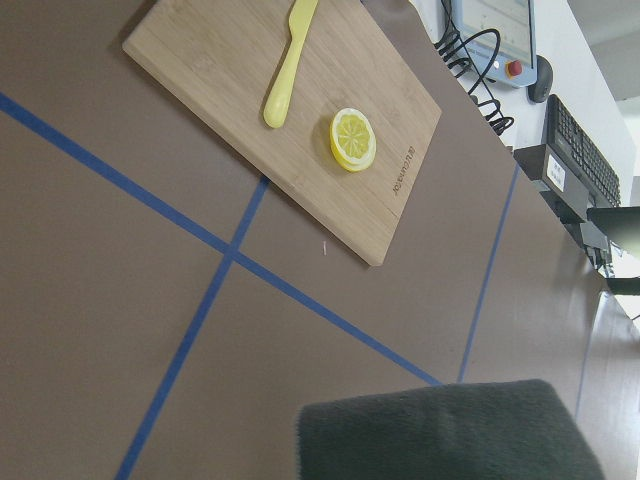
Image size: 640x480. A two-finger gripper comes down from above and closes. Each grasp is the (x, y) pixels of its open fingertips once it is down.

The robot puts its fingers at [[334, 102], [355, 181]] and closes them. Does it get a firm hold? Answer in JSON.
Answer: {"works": true}

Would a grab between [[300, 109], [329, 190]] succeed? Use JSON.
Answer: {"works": false, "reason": "misses"}

